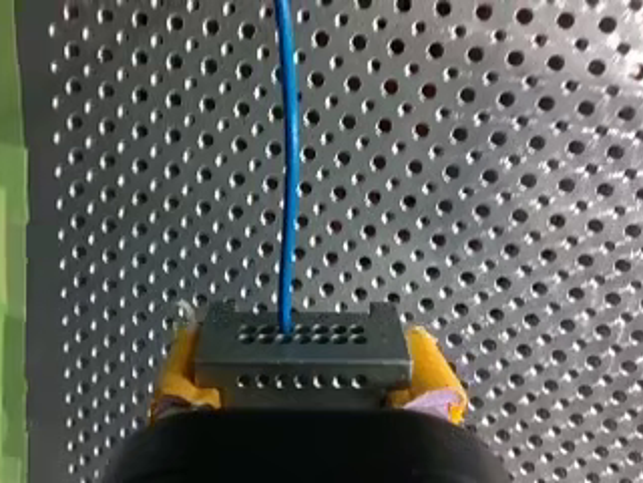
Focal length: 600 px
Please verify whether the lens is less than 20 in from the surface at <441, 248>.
yes
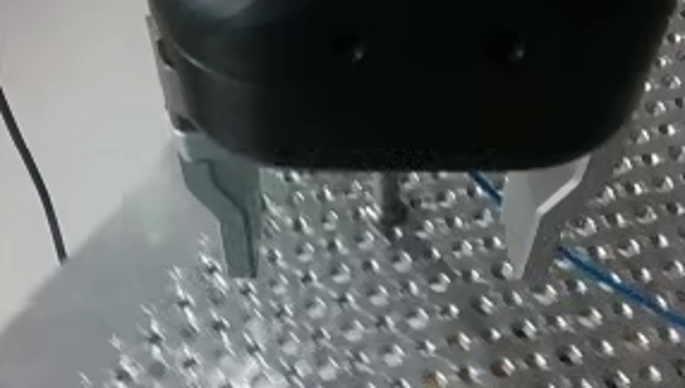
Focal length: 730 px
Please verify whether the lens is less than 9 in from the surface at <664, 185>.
no
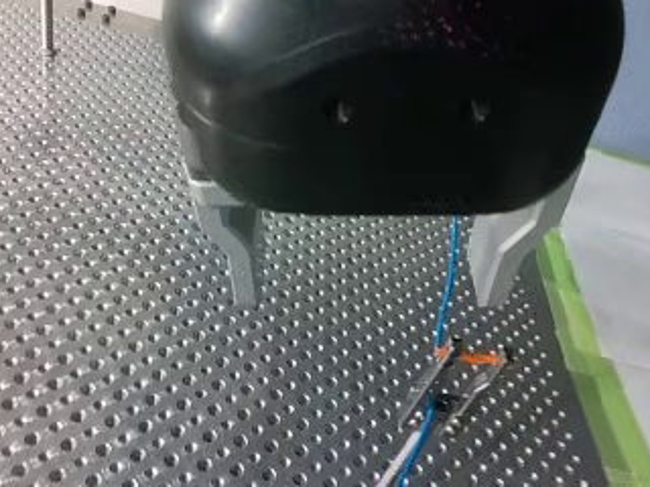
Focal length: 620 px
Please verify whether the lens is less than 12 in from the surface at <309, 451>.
no
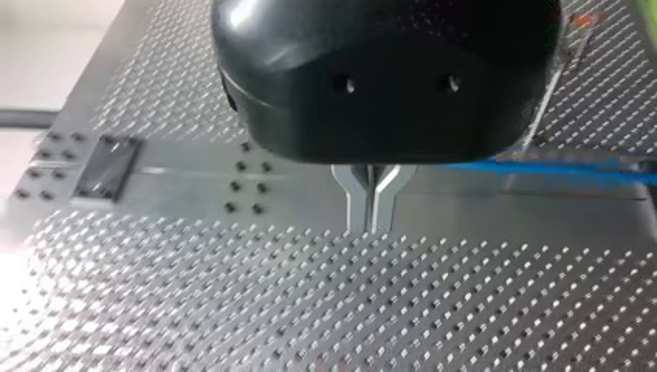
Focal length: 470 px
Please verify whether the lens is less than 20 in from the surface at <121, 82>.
no
